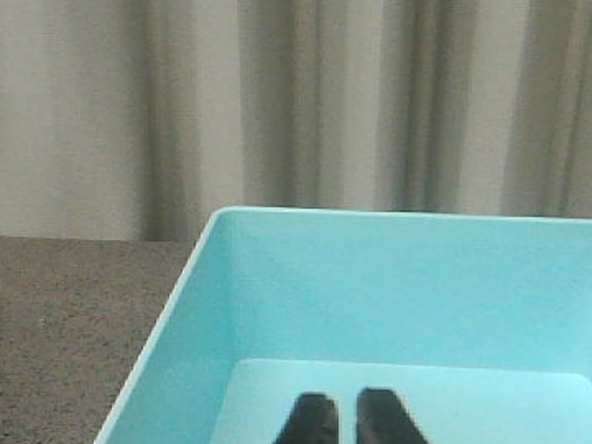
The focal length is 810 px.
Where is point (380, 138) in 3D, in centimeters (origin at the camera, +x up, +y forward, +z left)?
(6.5, 63.2, -6.6)

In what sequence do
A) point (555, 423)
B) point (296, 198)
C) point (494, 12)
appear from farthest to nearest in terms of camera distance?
1. point (296, 198)
2. point (494, 12)
3. point (555, 423)

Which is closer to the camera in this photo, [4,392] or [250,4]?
[4,392]

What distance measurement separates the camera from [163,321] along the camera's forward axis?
13.87 inches

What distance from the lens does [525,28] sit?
58.9cm

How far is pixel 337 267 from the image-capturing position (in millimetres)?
474

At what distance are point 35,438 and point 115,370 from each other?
0.230 feet

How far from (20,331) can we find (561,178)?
0.435 m

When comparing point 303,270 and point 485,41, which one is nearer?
point 303,270

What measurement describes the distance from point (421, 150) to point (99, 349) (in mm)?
302

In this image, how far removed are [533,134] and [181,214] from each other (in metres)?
0.296

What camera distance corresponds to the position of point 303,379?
48.3 cm

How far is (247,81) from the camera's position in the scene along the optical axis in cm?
61.5

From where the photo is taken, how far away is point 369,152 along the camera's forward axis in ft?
2.090

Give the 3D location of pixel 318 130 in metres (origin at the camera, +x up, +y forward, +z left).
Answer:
(0.074, 0.666, -0.018)

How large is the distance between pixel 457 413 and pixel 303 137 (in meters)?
0.296

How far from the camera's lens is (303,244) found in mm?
471

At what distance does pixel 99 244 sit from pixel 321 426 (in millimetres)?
594

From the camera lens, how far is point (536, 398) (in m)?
0.462

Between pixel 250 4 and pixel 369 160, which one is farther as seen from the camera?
pixel 369 160

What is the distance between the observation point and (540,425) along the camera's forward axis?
0.440 meters

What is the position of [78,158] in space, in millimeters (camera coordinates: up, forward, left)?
(49, 647, 169)

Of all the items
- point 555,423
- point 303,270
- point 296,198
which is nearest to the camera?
point 555,423
